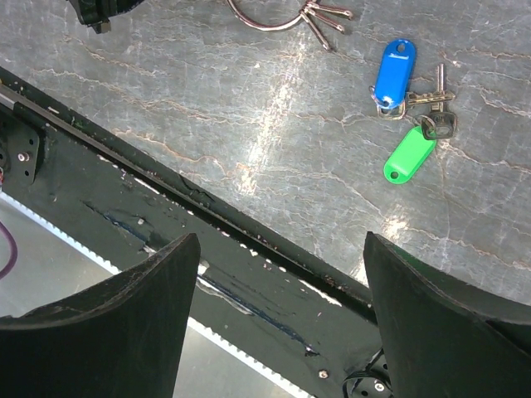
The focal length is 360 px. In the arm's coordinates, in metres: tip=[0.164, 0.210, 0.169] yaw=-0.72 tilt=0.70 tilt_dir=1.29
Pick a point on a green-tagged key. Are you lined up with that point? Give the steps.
Green-tagged key: pixel (409, 155)
Where the gripper would land, going straight down: (347, 174)
Offset right in the picture ≈ 0.047 m
Offset up in the picture ≈ 0.017 m
Picture right, in the arm's axes = (cos(yaw), sin(yaw)) = (cos(-0.72), sin(-0.72)) = (0.752, -0.659)
Picture up, in the arm's axes = (-sin(yaw), cos(yaw)) = (0.659, 0.752)
Move = offset right * picture right + offset up * picture up = 0.047 * (0.752, -0.659) + 0.017 * (0.659, 0.752) = (0.047, -0.018) m
Target = tip + move = (0.164, 0.210) + (0.047, -0.018) = (0.211, 0.192) m
Length of the move = sqrt(0.047^2 + (-0.018)^2) = 0.050 m
Lined up (within 0.02 m)? 0.050 >= 0.02, so no
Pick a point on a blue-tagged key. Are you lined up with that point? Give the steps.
Blue-tagged key: pixel (394, 73)
Where the gripper would land, going straight down: (347, 174)
Offset right in the picture ≈ 0.033 m
Offset up in the picture ≈ 0.077 m
Picture right, in the arm's axes = (cos(yaw), sin(yaw)) = (cos(-0.72), sin(-0.72)) = (0.752, -0.659)
Picture up, in the arm's axes = (-sin(yaw), cos(yaw)) = (0.659, 0.752)
Move = offset right * picture right + offset up * picture up = 0.033 * (0.752, -0.659) + 0.077 * (0.659, 0.752) = (0.076, 0.036) m
Target = tip + move = (0.164, 0.210) + (0.076, 0.036) = (0.240, 0.246) m
Length of the move = sqrt(0.076^2 + 0.036^2) = 0.084 m
Lined up (within 0.02 m)? 0.084 >= 0.02, so no
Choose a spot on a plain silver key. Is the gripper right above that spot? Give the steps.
Plain silver key: pixel (432, 98)
Where the gripper would land, going straight down: (347, 174)
Offset right in the picture ≈ 0.060 m
Offset up in the picture ≈ 0.059 m
Picture right, in the arm's axes = (cos(yaw), sin(yaw)) = (cos(-0.72), sin(-0.72)) = (0.752, -0.659)
Picture up, in the arm's axes = (-sin(yaw), cos(yaw)) = (0.659, 0.752)
Move = offset right * picture right + offset up * picture up = 0.060 * (0.752, -0.659) + 0.059 * (0.659, 0.752) = (0.084, 0.005) m
Target = tip + move = (0.164, 0.210) + (0.084, 0.005) = (0.248, 0.215) m
Length of the move = sqrt(0.084^2 + 0.005^2) = 0.084 m
Lined up (within 0.02 m)? 0.084 >= 0.02, so no
